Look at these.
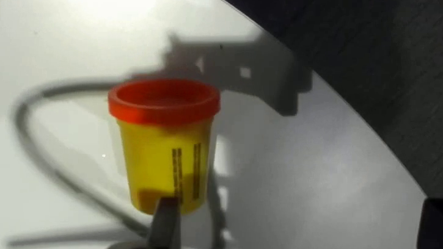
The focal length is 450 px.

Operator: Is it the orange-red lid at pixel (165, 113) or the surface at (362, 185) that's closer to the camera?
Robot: the orange-red lid at pixel (165, 113)
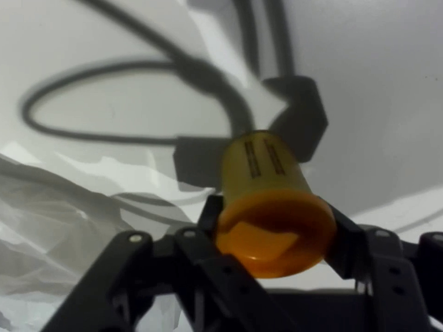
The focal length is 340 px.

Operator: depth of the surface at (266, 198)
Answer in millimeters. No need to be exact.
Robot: 131 mm
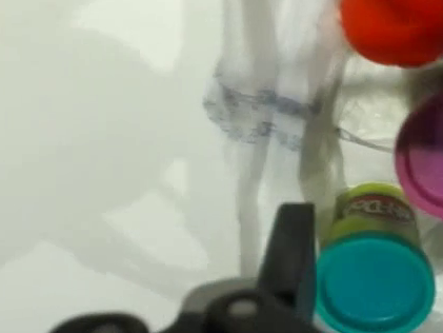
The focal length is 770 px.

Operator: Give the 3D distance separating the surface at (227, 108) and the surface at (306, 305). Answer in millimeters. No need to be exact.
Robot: 218 mm
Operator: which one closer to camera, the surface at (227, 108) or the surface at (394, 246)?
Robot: the surface at (394, 246)
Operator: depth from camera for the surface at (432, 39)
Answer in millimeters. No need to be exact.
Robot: 269 mm
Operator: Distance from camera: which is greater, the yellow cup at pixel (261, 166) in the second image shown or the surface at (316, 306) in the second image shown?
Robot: the yellow cup at pixel (261, 166) in the second image shown
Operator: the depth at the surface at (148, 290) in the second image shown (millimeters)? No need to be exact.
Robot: 113 mm
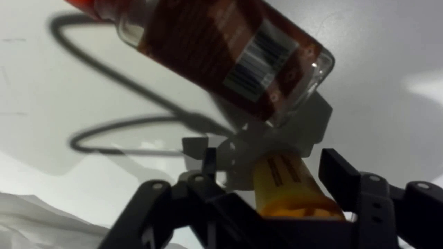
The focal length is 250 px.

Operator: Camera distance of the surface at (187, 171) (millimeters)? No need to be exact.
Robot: 189 mm
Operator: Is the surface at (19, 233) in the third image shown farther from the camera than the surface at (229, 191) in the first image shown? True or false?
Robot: true
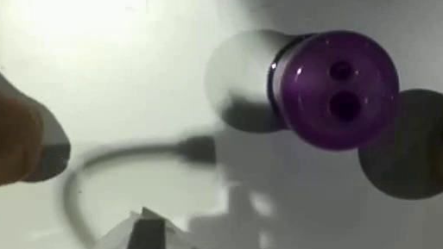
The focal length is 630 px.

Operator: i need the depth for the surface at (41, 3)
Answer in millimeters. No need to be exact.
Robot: 288 mm
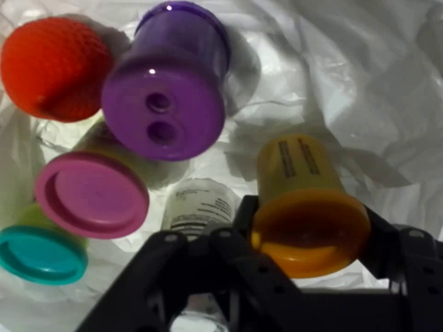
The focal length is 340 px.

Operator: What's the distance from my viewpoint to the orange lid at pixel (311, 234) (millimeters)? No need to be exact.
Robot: 140 mm
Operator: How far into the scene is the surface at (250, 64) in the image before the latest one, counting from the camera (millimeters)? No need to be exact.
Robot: 294 mm
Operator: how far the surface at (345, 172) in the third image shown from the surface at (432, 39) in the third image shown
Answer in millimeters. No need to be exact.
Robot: 76 mm
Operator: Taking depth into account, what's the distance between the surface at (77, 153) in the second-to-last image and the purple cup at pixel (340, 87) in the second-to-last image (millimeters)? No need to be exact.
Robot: 130 mm
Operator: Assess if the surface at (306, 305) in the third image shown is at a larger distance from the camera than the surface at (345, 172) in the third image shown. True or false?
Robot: false
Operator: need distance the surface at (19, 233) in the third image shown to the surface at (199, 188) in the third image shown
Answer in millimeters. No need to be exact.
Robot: 96 mm
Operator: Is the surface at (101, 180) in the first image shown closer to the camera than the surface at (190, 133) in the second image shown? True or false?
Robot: false
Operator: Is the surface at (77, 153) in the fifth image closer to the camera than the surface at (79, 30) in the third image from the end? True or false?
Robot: false
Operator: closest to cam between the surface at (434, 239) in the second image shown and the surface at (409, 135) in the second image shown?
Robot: the surface at (434, 239) in the second image shown
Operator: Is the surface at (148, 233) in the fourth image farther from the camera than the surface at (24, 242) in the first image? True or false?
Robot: false
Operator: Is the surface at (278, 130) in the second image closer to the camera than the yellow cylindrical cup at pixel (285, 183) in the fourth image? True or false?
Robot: false
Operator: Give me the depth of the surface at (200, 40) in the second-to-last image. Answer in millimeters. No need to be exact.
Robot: 292 mm
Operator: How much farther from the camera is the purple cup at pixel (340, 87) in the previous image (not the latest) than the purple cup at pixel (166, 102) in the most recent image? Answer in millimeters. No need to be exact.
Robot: 118 mm
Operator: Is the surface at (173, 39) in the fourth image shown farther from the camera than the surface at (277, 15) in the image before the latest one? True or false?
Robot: false
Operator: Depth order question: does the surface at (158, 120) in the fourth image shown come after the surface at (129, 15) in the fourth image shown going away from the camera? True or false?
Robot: true
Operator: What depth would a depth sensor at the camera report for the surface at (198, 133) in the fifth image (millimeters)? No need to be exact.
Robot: 298 mm
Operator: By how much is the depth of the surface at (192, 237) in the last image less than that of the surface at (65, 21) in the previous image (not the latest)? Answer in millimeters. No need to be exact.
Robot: 101 mm
